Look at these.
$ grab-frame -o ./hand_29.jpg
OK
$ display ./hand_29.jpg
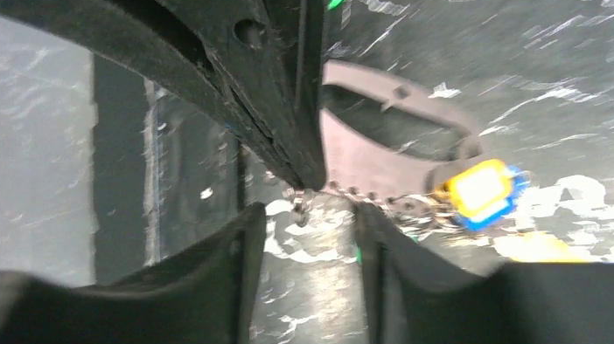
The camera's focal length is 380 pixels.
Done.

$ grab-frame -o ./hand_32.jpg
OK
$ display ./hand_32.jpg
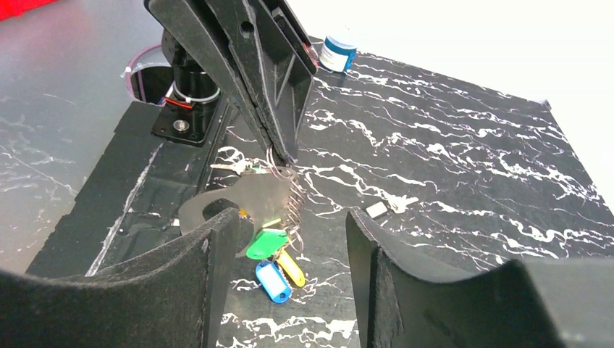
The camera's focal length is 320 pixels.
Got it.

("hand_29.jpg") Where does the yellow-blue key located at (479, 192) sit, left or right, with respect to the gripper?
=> Hmm, right.
